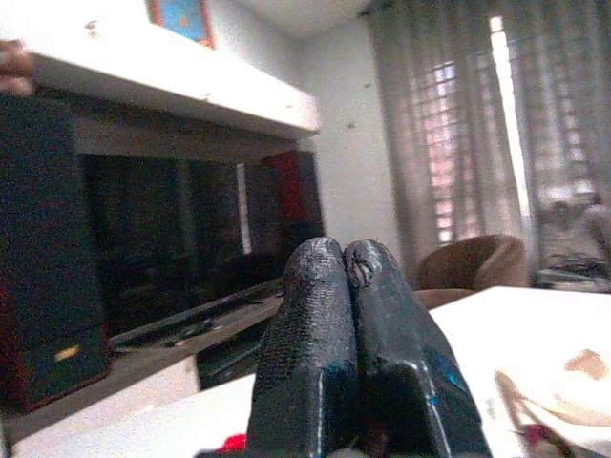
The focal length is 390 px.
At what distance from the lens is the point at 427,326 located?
0.212ft

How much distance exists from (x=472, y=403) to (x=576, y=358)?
491mm

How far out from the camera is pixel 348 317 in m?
0.066

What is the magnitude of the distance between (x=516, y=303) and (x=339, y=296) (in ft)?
3.260

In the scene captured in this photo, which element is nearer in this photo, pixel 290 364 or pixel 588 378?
pixel 290 364

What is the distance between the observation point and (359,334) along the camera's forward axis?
0.064 meters

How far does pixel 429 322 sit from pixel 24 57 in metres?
1.374

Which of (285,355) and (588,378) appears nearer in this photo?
(285,355)

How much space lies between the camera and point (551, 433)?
392 millimetres

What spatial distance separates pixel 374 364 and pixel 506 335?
2.612ft

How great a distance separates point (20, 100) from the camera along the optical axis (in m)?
1.029

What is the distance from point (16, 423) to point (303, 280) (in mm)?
1186

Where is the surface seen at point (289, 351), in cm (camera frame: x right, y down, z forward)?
(-0.3, 1.9, 5.9)

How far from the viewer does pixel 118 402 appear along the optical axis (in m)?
1.098

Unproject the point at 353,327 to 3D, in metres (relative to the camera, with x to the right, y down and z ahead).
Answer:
(0.008, 0.017, 0.066)

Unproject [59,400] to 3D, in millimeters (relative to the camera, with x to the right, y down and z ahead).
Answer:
(-650, 450, 1007)

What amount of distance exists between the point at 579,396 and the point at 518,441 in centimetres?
8.0

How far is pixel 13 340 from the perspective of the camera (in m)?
0.955

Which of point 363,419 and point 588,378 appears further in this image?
point 588,378

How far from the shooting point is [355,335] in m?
0.065

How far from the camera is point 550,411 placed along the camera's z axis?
0.413 metres
